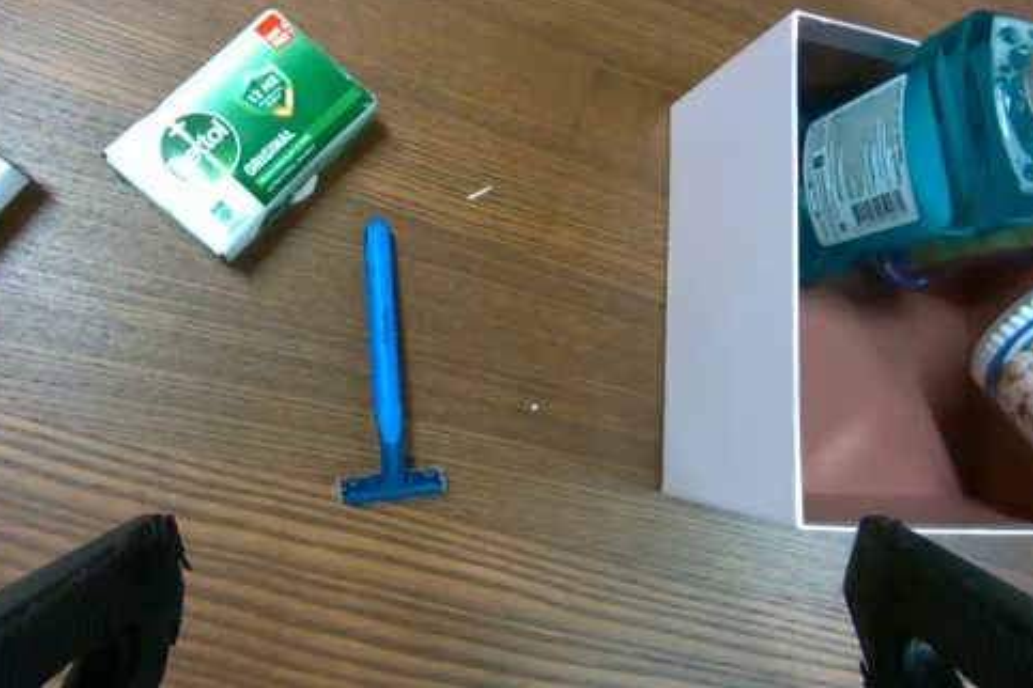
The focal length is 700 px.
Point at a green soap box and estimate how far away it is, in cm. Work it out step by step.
Location: (225, 154)
Opposite edges: (164, 209), (334, 62)
Span in the image = √((334 - 164)² + (209 - 62)²) = 225 px
Physical span ≈ 8.5 cm
Depth = focal length × physical span / span in the image = 700 × 8.5 / 225 = 26.4 cm
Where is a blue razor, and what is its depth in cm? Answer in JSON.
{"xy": [401, 483], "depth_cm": 27.6}
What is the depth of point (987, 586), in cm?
7.0
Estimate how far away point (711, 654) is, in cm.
31.5
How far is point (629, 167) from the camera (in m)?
0.34
